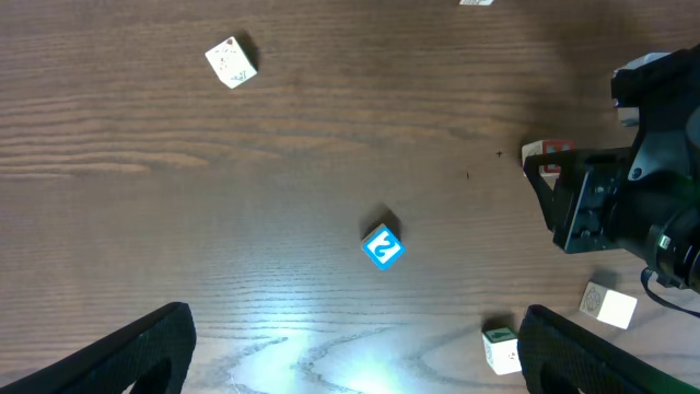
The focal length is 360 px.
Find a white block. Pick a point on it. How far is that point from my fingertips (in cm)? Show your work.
Where the fingertips would meet: at (349, 323), depth ~ 9.5 cm
White block: at (608, 305), depth ~ 33.0 cm
Forward = object depth - fingertip depth = 33.0 - 9.5 = 23.5 cm
Right of the fingertips ~ 24.1 cm
Down from the fingertips ~ 6.8 cm
Distance = sqrt(forward**2 + right**2 + down**2) = sqrt(23.5**2 + 24.1**2 + 6.8**2) = 34.3 cm
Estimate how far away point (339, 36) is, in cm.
34.7
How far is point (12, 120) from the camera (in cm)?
34.8
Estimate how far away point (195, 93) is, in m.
0.348
